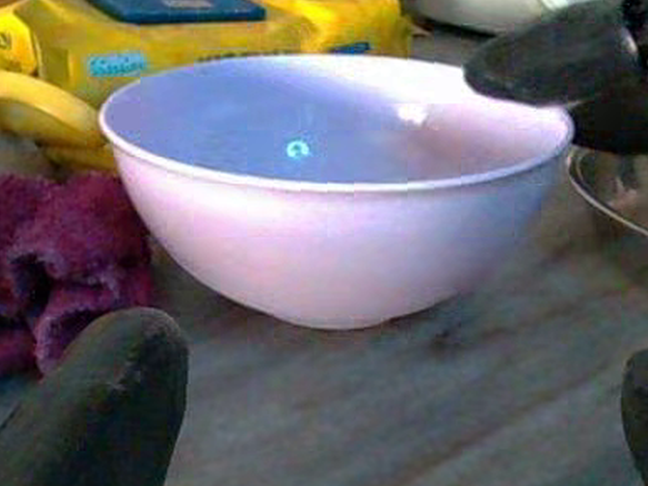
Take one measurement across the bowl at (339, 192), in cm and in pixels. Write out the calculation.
Physical span ≈ 11.7 cm
Endpoints: (129, 192), (548, 192)
Span in the image = 548 − 129 = 419 px
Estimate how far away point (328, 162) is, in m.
0.271
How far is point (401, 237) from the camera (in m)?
0.177
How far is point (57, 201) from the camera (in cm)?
20.0
